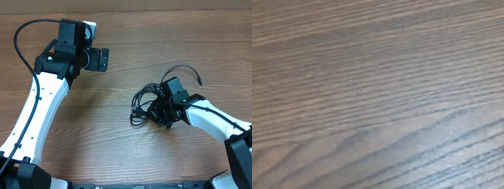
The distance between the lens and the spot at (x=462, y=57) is 34 centimetres.
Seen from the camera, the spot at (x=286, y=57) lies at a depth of 35 centimetres.
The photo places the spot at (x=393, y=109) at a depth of 33 centimetres.
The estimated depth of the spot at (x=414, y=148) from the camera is 32 centimetres.
